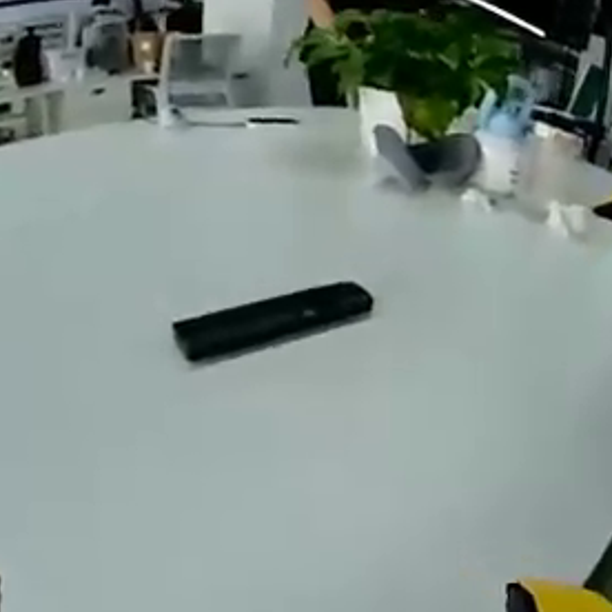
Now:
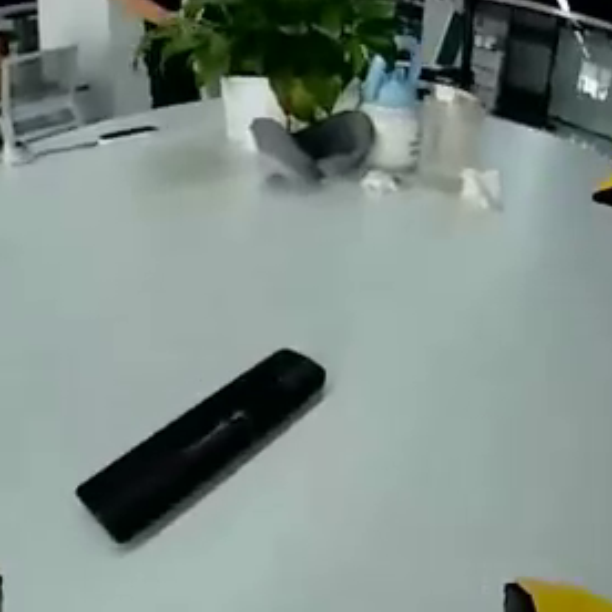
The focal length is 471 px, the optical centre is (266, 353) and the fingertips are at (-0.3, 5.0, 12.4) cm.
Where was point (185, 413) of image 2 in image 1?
[267, 299]
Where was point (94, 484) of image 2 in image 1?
[187, 323]
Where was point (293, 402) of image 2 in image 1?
[347, 314]
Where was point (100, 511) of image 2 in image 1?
[185, 340]
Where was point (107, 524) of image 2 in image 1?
[186, 350]
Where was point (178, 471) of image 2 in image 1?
[251, 332]
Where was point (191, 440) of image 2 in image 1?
[265, 316]
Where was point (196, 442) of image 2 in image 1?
[269, 318]
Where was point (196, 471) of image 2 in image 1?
[264, 334]
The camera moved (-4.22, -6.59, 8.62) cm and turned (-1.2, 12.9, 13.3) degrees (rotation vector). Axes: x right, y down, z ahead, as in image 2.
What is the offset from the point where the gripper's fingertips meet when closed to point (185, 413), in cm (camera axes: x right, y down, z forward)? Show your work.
Match in image 1: (267, 299)
Lens distortion: small
Without the rotation = (267, 299) rotated by (1.2, -12.9, -13.3) degrees = (146, 301)
Disparity in y = 301 - 413 = -112 px
Pixels from centre = 301 - 353 = -52 px
Depth = (focal length × move down - pixels from centre × move ahead) / disparity = (471 × (-6.59) - (-52) × 8.62) / (-112) = (-3103.89 - (-448.24)) / (-112) = -2655.65 / (-112) = 23.7 cm
Right of the camera = (x - centre x) × depth / focal length = (185 - 266) × 23.7 / 471 = -4.1 cm
Down from the camera = (y - centre y) × depth / focal length = (413 - 353) × 23.7 / 471 = 3.0 cm
Offset = (right, down, depth) - fingertips = (-4.1, 3.0, 23.7) - (-0.3, 5.0, 12.4) = (-3.8, -2.0, 11.3) cm
Between the fingers? no
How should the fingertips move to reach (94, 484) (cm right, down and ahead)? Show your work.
Match in image 1: (187, 323)
Lens distortion: noticeable, but triangulation still works here
Without the rotation = (187, 323) rotated by (1.2, -12.9, -13.3) degrees = (66, 344)
Disparity in y = 344 - 484 = -140 px
Pixels from centre = 344 - 353 = -9 px
Depth = (focal length × move down - pixels from centre × move ahead) / disparity = (471 × (-6.59) - (-9) × 8.62) / (-140) = (-3103.89 - (-77.58)) / (-140) = -3026.31 / (-140) = 21.6 cm
Right of the camera ≈ -8.5 cm
Down from the camera ≈ 6.5 cm
Offset = (right, down, depth) - fingertips = (-8.5, 6.5, 21.6) - (-0.3, 5.0, 12.4) = (-8.2, 1.5, 9.2) cm
Between the fingers? no
